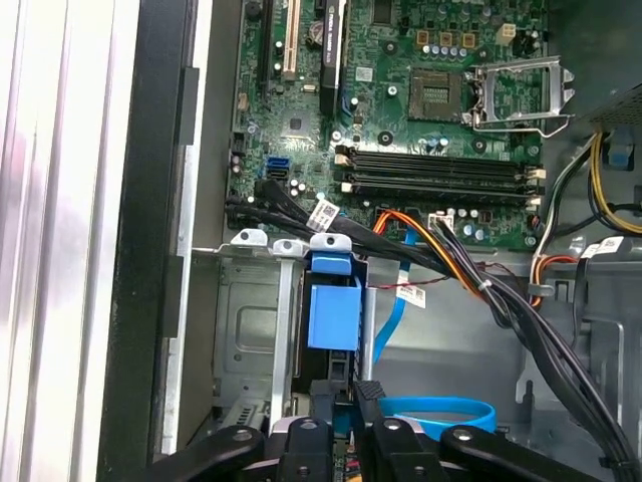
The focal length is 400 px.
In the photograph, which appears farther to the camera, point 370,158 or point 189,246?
point 370,158

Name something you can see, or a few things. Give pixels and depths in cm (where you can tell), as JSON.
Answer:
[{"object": "flat blue data cable", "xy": [441, 403]}, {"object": "drive cage", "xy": [246, 331], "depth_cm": 31.7}, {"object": "motherboard", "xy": [421, 150], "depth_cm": 31.3}, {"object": "disk", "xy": [333, 313], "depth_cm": 16.6}]

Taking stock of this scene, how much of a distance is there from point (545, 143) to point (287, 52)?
0.725 ft

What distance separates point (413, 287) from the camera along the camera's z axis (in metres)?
0.261

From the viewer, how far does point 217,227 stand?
0.931ft

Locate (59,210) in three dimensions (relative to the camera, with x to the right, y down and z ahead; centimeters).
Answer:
(-19.8, -2.7, 30.2)

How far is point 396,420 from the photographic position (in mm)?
119

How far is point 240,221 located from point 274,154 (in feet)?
0.196

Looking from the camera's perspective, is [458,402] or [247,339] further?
[247,339]

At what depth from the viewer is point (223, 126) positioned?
0.277 meters

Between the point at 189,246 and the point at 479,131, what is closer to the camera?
the point at 189,246

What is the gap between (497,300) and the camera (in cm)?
24.8

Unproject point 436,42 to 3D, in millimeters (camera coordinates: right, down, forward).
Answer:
(95, -163, 318)

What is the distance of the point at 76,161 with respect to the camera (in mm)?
299

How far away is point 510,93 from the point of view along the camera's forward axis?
316 millimetres

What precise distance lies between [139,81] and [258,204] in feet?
0.452

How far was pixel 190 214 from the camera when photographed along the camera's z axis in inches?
6.18

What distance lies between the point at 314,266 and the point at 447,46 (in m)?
0.249
